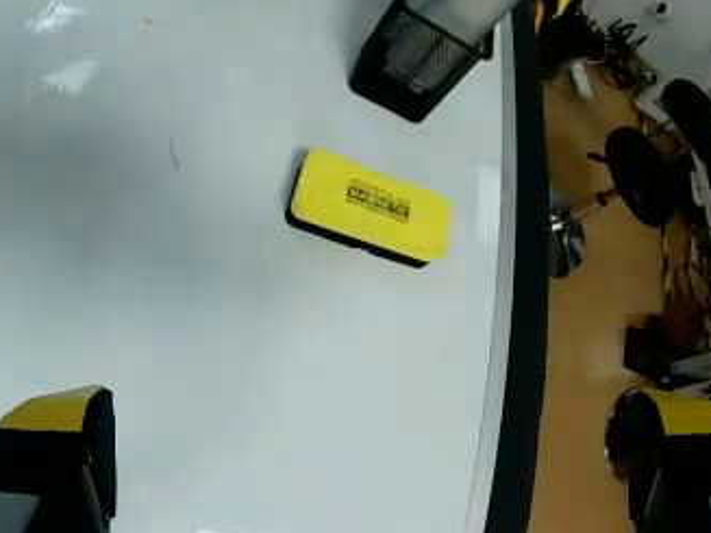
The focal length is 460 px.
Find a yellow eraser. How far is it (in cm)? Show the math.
Location: (344, 201)
Edges: (297, 185), (447, 235)
Span in the image = √((447 − 297)² + (235 − 185)²) = 158 px
Real span ≈ 10.9 cm
Distance = focal length × real span / span in the image = 460 × 10.9 / 158 = 31.7 cm
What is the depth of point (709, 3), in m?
2.095
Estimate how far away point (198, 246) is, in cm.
27.0
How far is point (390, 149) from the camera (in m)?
0.365
